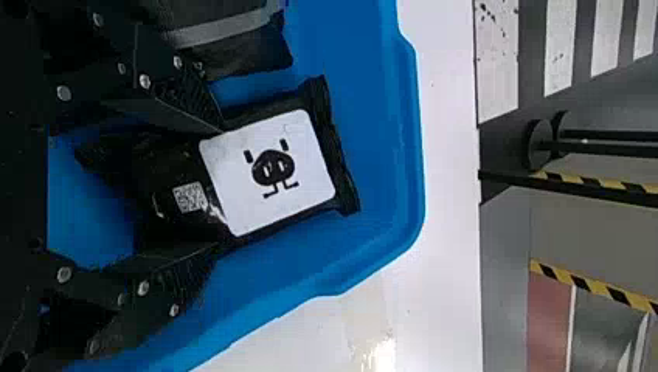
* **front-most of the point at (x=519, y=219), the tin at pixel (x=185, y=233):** Not found
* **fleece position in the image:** Not in the image
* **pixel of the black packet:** (x=318, y=117)
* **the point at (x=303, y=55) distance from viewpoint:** 218 mm
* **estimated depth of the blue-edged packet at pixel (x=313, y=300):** Not in view
